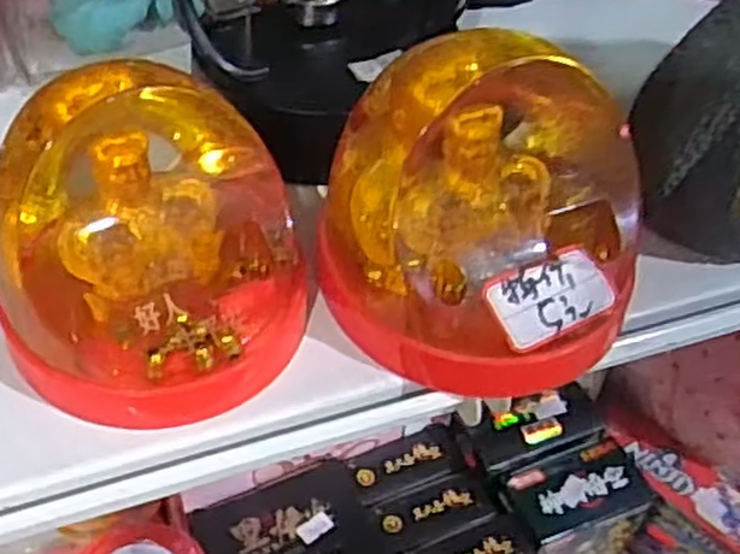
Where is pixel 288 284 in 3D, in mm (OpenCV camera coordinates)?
(-25, 2, 269)

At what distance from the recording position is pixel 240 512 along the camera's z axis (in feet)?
1.75

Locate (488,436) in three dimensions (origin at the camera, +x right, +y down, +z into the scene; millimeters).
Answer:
(76, 104, 586)

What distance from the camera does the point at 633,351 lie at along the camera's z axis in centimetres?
28.9

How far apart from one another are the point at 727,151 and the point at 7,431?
0.23m

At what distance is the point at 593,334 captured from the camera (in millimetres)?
270

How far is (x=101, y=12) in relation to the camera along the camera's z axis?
365 mm

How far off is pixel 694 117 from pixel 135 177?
0.545ft

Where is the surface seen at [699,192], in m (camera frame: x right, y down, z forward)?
(0.099, -0.025, 0.287)

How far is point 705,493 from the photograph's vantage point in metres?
0.61

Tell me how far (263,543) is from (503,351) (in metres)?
0.31

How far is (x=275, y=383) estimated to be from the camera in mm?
269

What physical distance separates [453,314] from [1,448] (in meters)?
0.14

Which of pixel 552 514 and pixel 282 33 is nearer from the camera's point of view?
pixel 282 33

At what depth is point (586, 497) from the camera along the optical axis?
569mm

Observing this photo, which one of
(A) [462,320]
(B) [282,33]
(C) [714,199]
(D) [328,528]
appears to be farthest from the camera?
(D) [328,528]

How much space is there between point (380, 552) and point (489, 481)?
90mm

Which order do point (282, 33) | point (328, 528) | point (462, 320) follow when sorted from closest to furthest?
point (462, 320), point (282, 33), point (328, 528)

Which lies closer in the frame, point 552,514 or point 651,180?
point 651,180

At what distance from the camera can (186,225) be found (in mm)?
264

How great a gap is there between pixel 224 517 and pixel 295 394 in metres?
0.29

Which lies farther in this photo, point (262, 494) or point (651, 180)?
point (262, 494)

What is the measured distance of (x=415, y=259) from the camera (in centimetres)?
26.8
